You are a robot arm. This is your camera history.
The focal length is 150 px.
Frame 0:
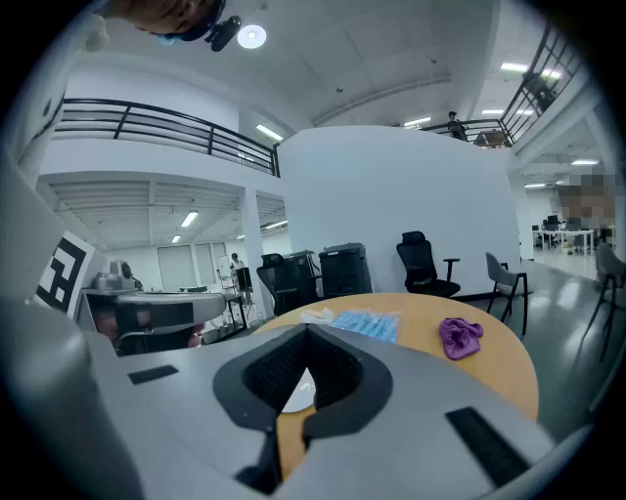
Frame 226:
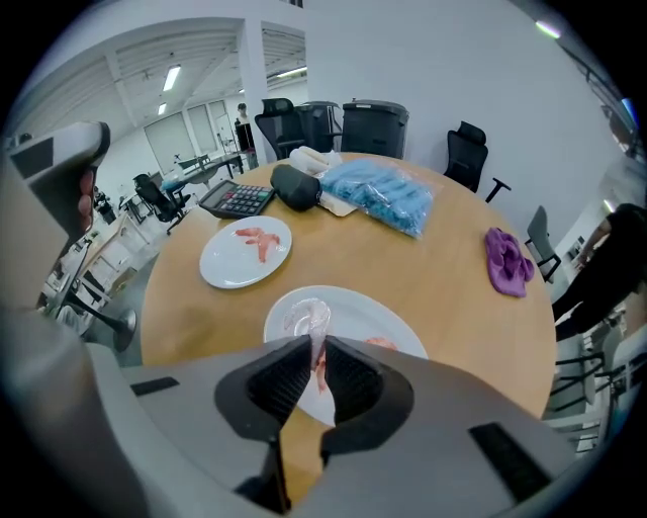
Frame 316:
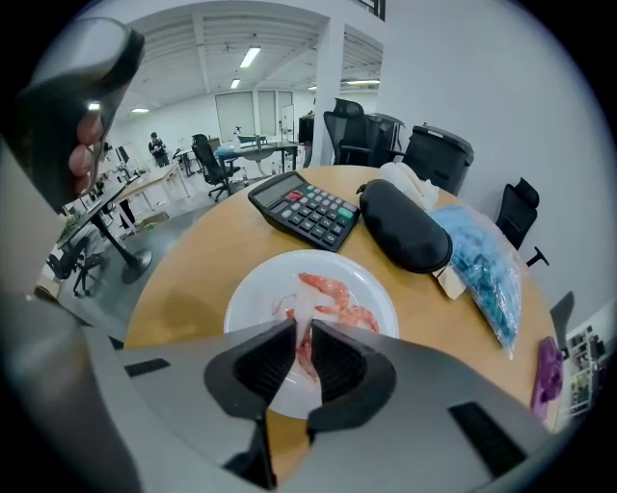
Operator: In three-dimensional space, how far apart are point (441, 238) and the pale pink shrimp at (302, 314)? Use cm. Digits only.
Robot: 16
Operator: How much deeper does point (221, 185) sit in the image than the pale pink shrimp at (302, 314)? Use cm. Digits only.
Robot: 224
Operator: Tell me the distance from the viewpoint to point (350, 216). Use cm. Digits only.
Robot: 21
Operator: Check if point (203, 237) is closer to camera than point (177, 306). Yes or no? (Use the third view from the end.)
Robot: No
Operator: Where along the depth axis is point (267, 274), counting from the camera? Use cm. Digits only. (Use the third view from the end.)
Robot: 170
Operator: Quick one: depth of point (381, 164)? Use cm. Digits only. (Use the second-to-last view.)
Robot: 35
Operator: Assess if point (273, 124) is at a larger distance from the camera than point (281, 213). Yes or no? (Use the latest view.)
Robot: Yes
